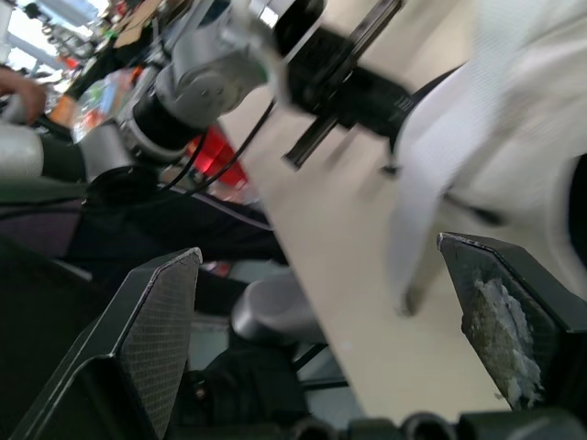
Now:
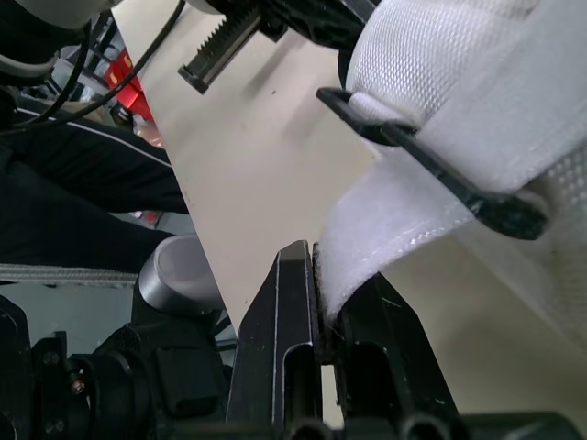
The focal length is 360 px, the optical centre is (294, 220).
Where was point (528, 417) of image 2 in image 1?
on the gripper
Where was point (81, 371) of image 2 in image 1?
[202, 382]
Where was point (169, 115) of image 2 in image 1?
[265, 184]
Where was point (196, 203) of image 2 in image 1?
[291, 248]
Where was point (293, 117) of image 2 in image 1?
[363, 184]
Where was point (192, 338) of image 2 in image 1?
[278, 363]
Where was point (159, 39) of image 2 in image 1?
[255, 128]
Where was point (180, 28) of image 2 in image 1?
[271, 120]
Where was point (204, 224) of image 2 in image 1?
[298, 263]
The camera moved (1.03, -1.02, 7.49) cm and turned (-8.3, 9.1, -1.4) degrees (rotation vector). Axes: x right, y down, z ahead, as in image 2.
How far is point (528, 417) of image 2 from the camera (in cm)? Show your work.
Match in image 1: it moves with the camera, so can't triangulate
Estimated depth ≈ 5.0 cm
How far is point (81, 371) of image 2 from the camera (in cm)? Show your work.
Match in image 1: (202, 382)
Lens distortion: small
With the camera's turn undone = (202, 382) rotated by (8.3, -9.1, 1.4) degrees = (141, 327)
Parallax in x = 141 - 81 = 60 px
Pixels from centre = 141 - 294 = -153 px
Depth = (focal length · move right - pixels from centre · move ahead) / parallax = (360 · 1.03 - (-153) · 7.49) / 60 = (370.8 - (-1145.97)) / 60 = 1516.77 / 60 = 25.3 cm
